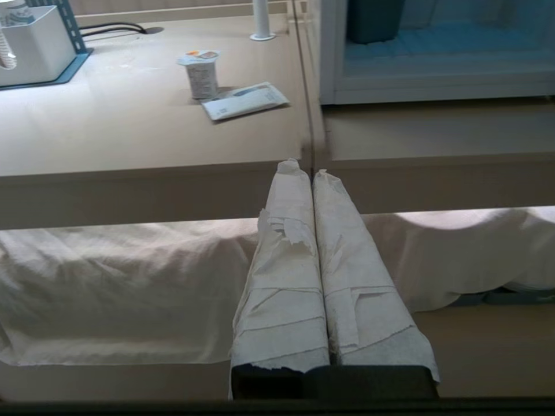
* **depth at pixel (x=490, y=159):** 18.5 inches
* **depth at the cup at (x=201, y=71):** 23.2 inches
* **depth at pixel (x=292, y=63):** 27.9 inches
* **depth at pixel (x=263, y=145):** 19.6 inches
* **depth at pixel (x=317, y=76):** 21.1 inches
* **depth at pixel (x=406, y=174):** 19.3 inches
